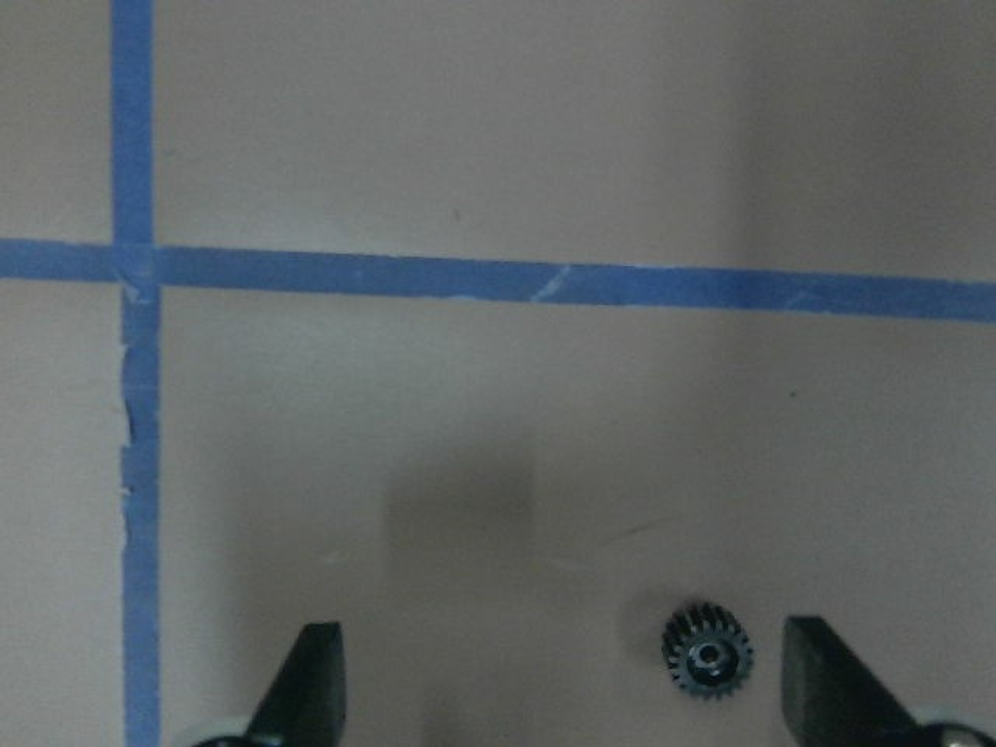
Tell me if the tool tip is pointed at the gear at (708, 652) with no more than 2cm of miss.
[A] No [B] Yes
[A]
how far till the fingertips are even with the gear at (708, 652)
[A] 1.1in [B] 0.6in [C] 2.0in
[A]
